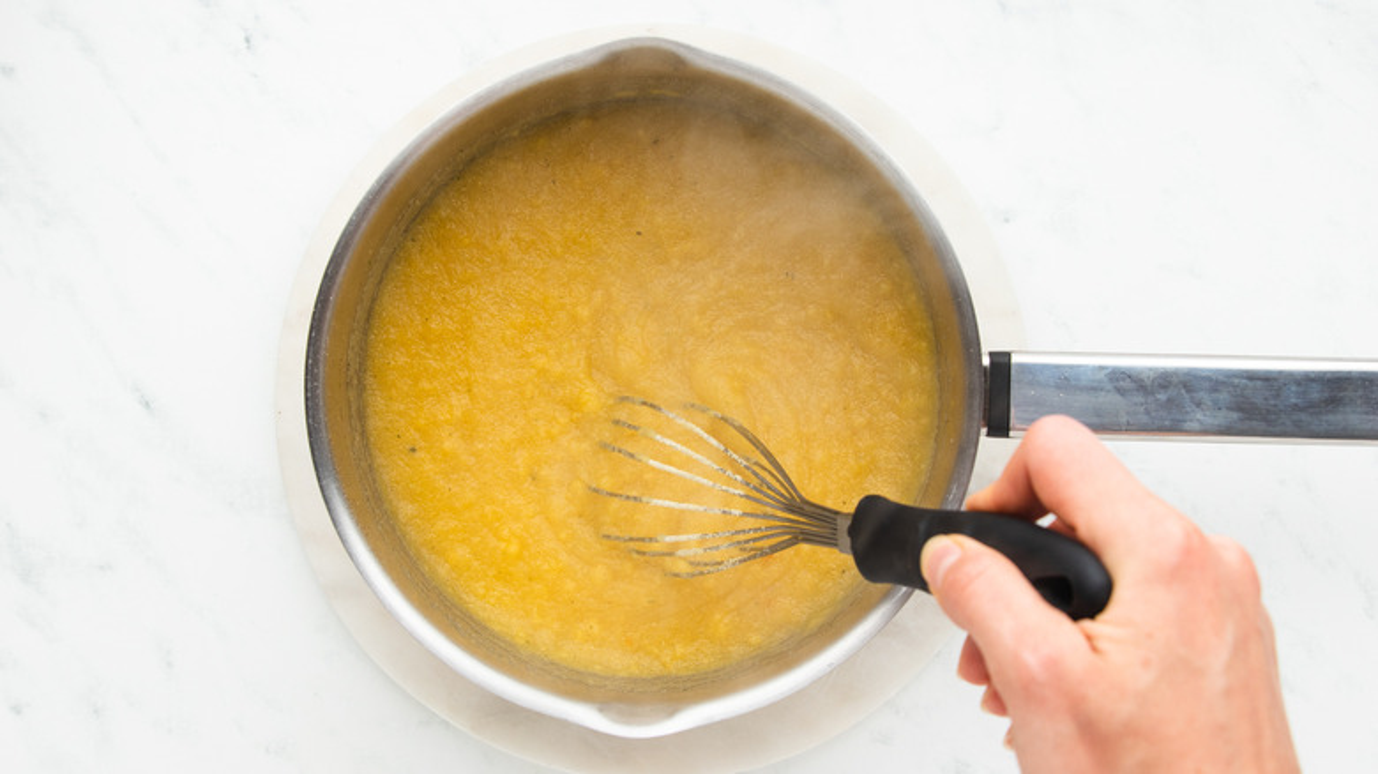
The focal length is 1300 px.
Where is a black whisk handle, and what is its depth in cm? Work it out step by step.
Location: (1006, 534)
Edge pixels: (850, 527), (1108, 576)
Apparent size = sqrt((1108 - 850)**2 + (576 - 527)**2) = 263 px
Actual size ~ 6.7 cm
Distance from the camera = focal length * actual size / apparent size = 1300 * 6.7 / 263 = 33.1 cm
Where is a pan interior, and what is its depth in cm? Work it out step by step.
Location: (382, 248)
Edge pixels: (355, 561), (854, 131)
Apparent size = sqrt((854 - 355)**2 + (561 - 131)**2) = 659 px
Actual size ~ 20.3 cm
Distance from the camera = focal length * actual size / apparent size = 1300 * 20.3 / 659 = 40.0 cm
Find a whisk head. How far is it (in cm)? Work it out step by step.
Location: (721, 478)
Edge pixels: (612, 423), (836, 546)
Apparent size = sqrt((836 - 612)**2 + (546 - 423)**2) = 256 px
Actual size ~ 8.4 cm
Distance from the camera = focal length * actual size / apparent size = 1300 * 8.4 / 256 = 42.7 cm
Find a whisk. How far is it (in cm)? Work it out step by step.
Location: (815, 522)
Edge pixels: (599, 444), (1108, 585)
Apparent size = sqrt((1108 - 599)**2 + (585 - 444)**2) = 528 px
Actual size ~ 16.1 cm
Distance from the camera = focal length * actual size / apparent size = 1300 * 16.1 / 528 = 39.6 cm
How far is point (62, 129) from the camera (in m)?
0.460
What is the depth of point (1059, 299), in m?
0.463
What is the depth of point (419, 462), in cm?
42.3
